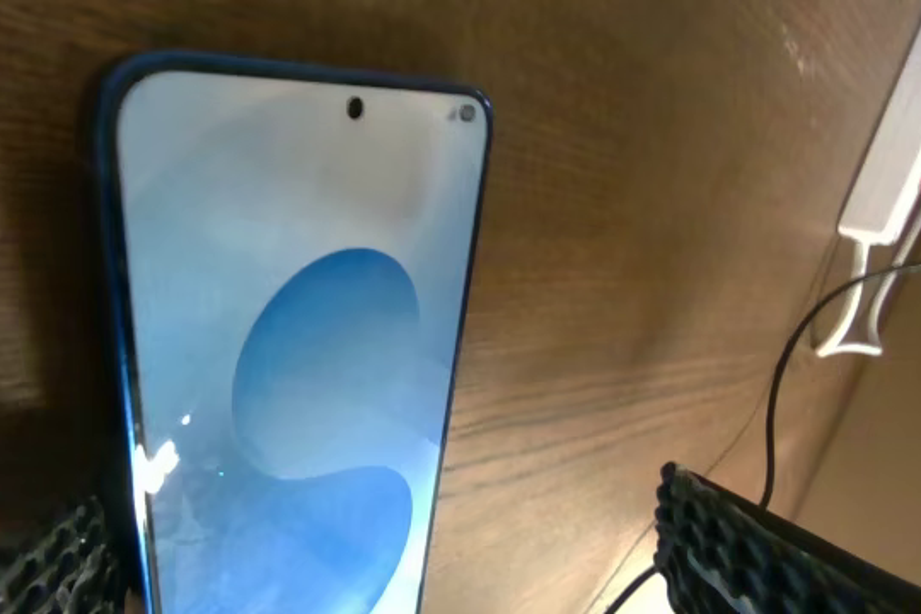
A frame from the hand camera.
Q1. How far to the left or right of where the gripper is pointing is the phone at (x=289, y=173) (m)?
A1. left by 0.016 m

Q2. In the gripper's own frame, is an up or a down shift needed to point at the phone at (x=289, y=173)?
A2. up

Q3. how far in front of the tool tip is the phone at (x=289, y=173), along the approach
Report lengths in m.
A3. 0.014 m

